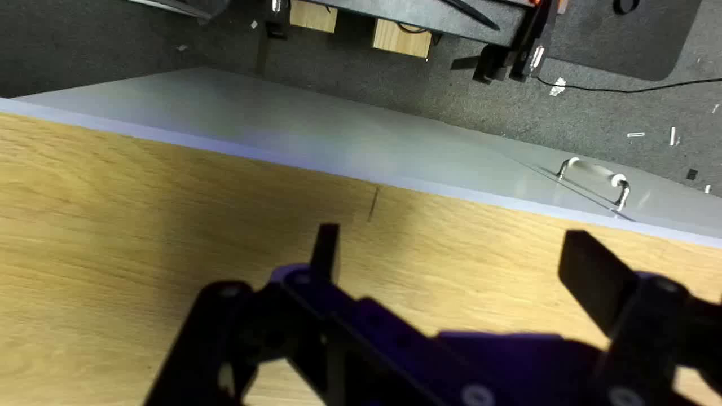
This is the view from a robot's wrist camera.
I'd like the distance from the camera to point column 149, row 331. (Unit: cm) 29.3
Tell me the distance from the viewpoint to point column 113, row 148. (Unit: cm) 24.9
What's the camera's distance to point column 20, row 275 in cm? 26.6
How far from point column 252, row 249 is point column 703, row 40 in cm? 139.4
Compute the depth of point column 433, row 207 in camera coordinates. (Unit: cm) 29.0
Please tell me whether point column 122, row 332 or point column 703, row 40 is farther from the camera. point column 703, row 40
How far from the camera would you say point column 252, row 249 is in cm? 28.2
